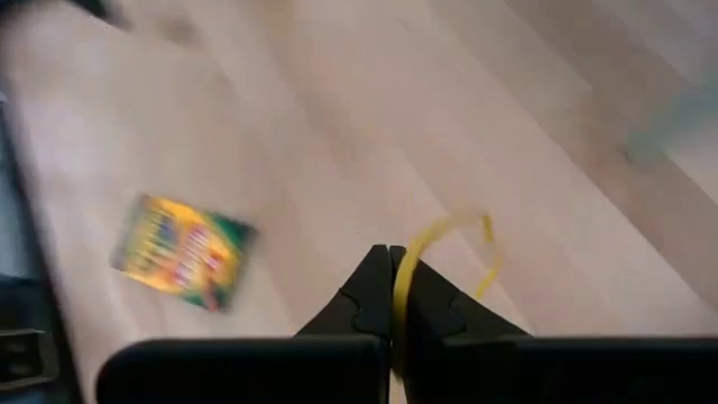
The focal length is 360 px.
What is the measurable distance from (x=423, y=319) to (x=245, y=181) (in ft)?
0.897

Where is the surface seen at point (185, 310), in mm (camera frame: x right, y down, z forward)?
(-141, 90, 298)

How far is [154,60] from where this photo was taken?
15.04 inches

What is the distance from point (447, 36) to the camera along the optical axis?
30.6cm

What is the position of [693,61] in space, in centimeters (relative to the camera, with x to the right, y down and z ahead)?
(23.7, -9.8, 25.4)

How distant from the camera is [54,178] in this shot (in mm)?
374

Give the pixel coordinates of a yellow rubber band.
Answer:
(443,250)

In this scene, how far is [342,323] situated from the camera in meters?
0.061

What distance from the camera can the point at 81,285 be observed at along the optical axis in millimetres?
330

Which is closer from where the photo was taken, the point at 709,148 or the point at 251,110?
the point at 709,148

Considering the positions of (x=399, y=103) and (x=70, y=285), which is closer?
(x=399, y=103)

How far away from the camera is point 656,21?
267mm

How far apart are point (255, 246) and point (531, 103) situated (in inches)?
9.57

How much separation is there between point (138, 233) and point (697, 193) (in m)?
0.422

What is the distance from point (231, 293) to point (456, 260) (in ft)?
0.577

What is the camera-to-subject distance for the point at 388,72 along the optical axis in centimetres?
31.0

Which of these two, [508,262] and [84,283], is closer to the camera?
[508,262]

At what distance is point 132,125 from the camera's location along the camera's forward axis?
36.5 cm
